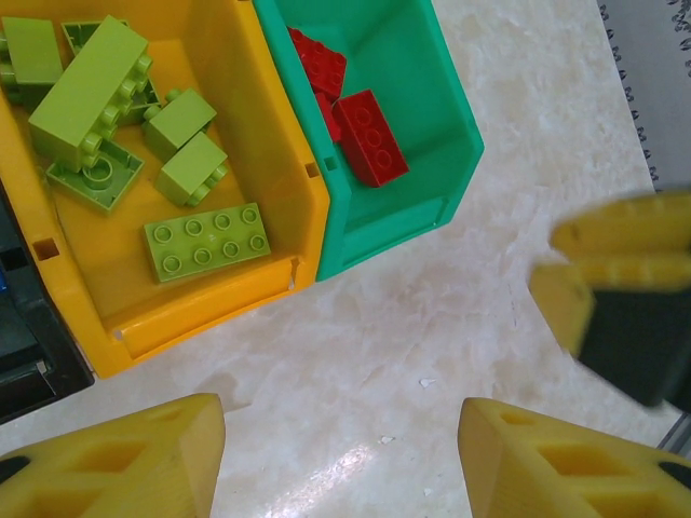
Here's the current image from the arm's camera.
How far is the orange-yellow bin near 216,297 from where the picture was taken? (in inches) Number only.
8.3
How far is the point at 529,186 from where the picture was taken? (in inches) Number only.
16.2
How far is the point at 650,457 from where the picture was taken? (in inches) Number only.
2.6
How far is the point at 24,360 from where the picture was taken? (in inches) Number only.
6.7
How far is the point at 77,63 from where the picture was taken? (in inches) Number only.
7.0
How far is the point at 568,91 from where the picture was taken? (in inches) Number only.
18.3
